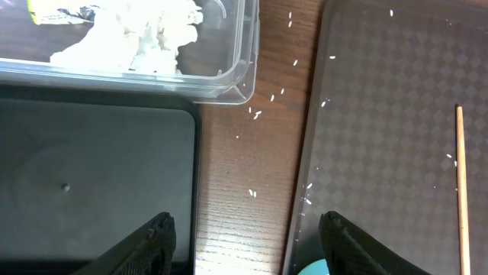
Lateral shift needed to align the end effector with the thin orange stick at x=460, y=183 (mm)? Just the number. Use signs: + is right. +248
How far must I push the gripper forward so the fingertips line up with the thin orange stick at x=460, y=183 (mm)? Just the number. 161
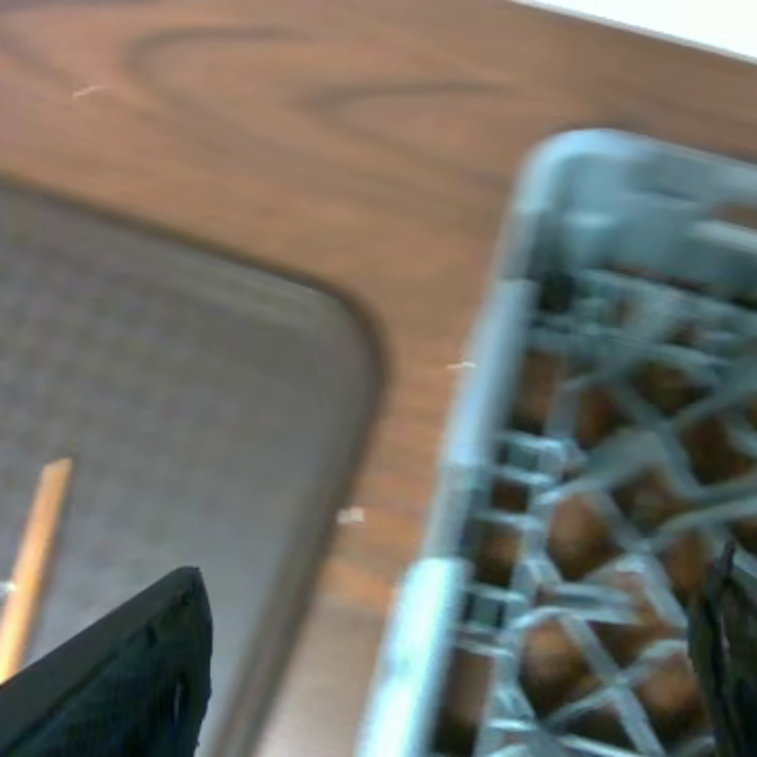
Lateral shift needed to align the end effector with the rack at x=697, y=421 (mm)? Just the number. Positive means right. +118
How far must I push the gripper forward so the fingertips line up with the rack at x=697, y=421 (mm)? Just the number. 207
